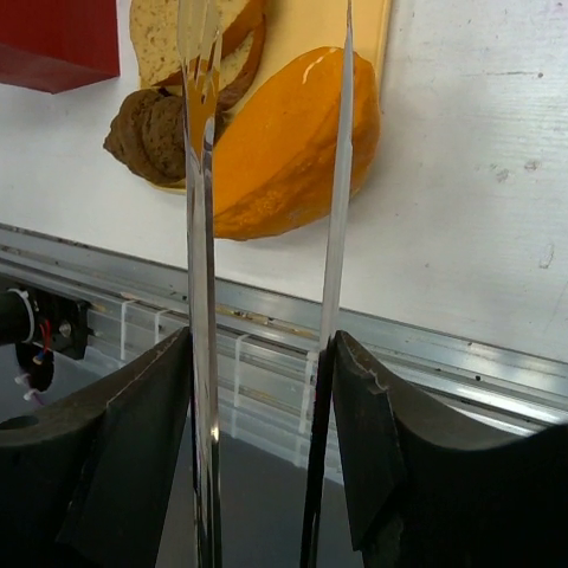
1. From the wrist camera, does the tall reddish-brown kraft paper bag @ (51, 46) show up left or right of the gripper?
left
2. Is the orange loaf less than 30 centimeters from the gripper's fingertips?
yes
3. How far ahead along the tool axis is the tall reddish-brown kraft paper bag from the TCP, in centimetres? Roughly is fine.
roughly 31 centimeters
